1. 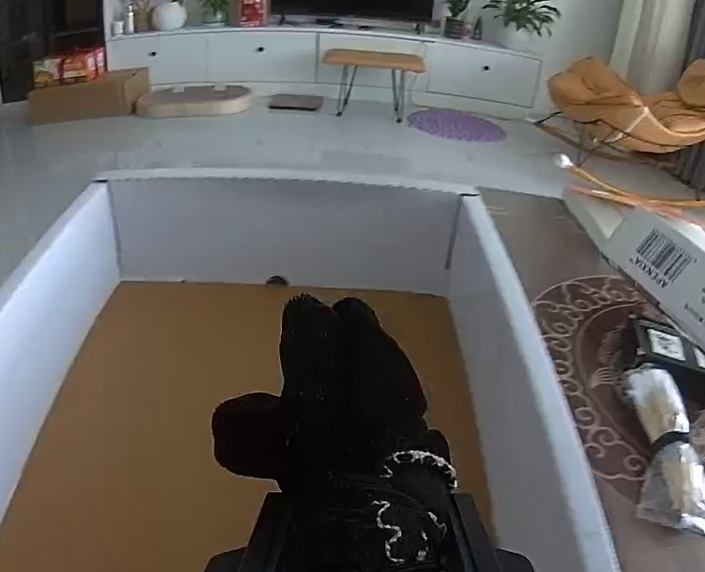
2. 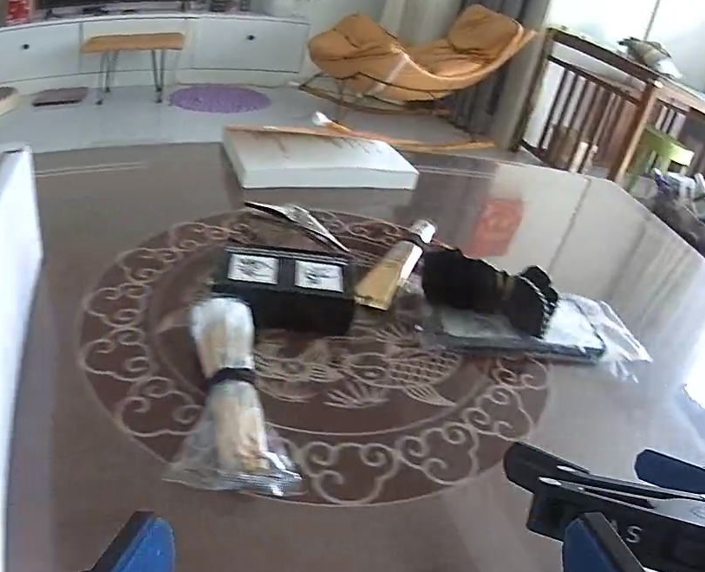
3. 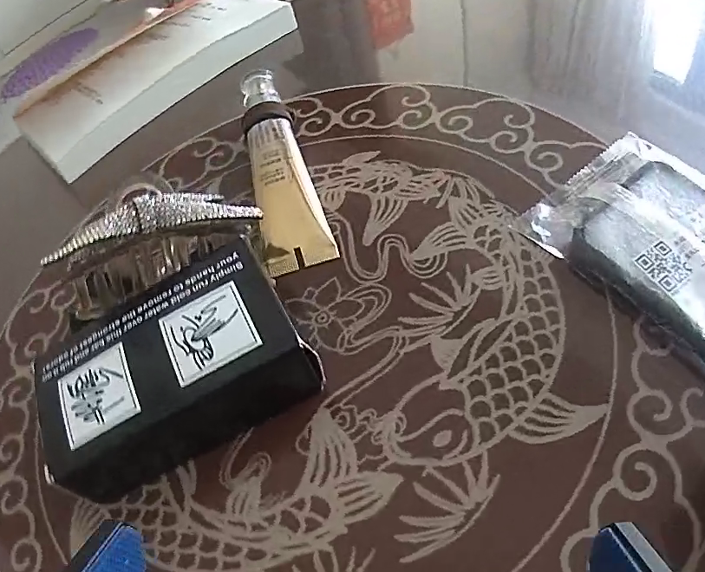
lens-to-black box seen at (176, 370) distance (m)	0.172
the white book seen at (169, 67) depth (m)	0.340
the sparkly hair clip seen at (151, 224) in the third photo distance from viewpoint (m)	0.199
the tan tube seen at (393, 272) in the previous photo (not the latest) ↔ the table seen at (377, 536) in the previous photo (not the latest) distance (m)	0.235
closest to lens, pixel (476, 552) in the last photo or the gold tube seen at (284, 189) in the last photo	pixel (476, 552) in the last photo
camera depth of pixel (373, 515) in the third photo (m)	0.166
